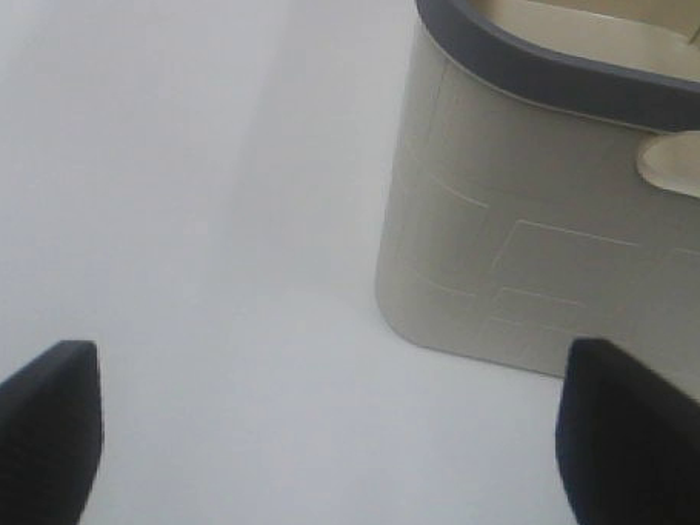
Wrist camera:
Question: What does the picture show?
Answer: A grayish-beige plastic container with a dark rim sits on a plain pale surface, with two dark gripper fingers at the lower edges.

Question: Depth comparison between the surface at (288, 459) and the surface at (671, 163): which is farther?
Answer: the surface at (288, 459)

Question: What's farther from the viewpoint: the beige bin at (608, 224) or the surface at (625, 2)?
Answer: the surface at (625, 2)

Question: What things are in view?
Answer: A plastic container, a pale surface, two gripper fingers

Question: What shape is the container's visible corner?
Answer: It is rounded.

